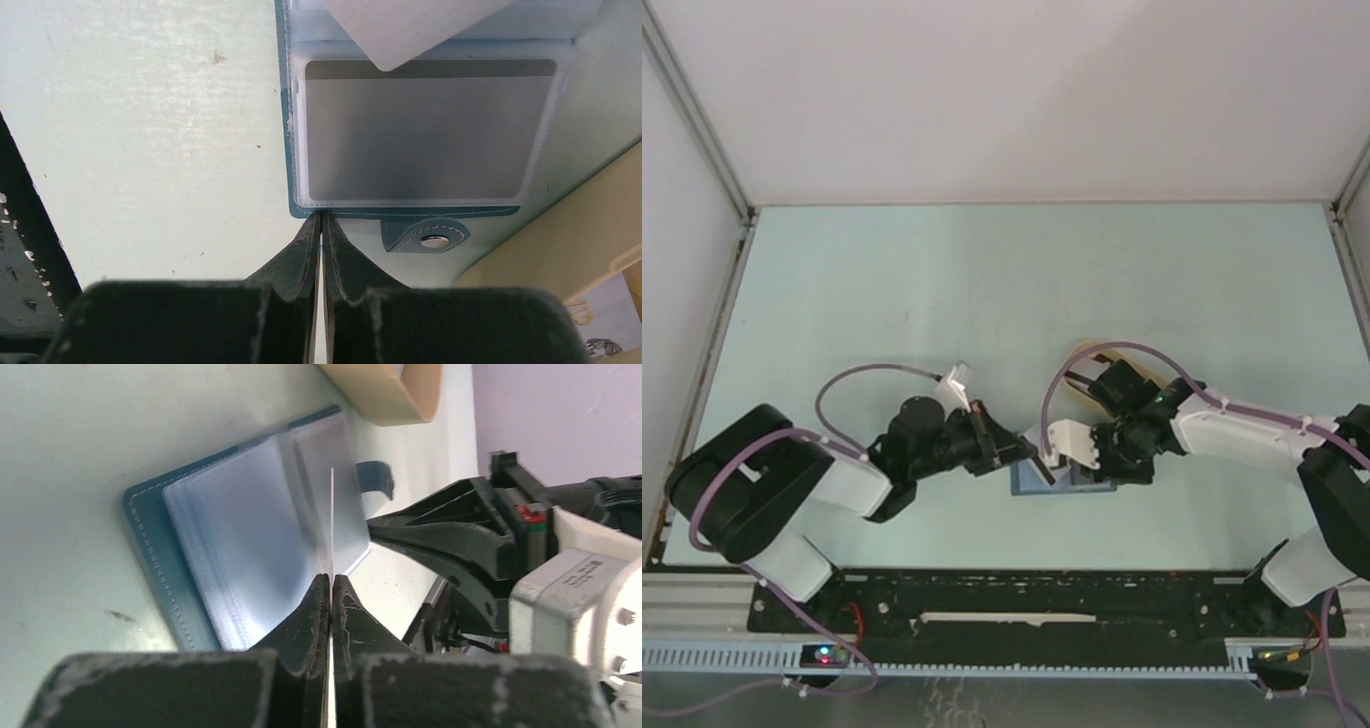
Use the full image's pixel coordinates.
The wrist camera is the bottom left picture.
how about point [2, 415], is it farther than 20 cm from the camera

no

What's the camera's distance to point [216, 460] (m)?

0.164 m

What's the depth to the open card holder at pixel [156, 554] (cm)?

14.2 cm

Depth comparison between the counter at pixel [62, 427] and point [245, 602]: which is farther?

point [245, 602]

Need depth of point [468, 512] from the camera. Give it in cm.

23.6 cm

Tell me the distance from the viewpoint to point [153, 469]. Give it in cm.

14.0 cm

